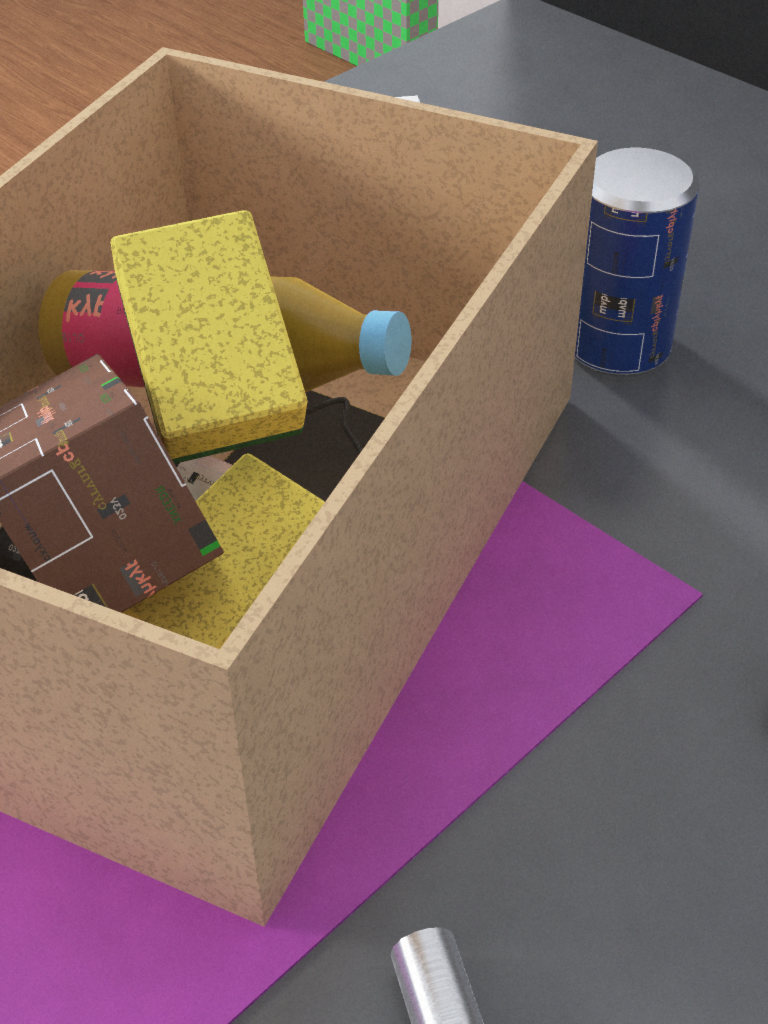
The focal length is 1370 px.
[request] Figure out the depth difference between the surface at 376,358 and the closer box seen at 96,491
(Unit: cm) Digits only.
[reply] 10.5
[request] In the actual world, the sponge seen at 209,336 is how far from the box seen at 96,491, in cm? Digits only.
[reply] 9.8
[request] I need to know if the can seen at 635,260 is closer than 200 cm to the camera.
[reply] Yep
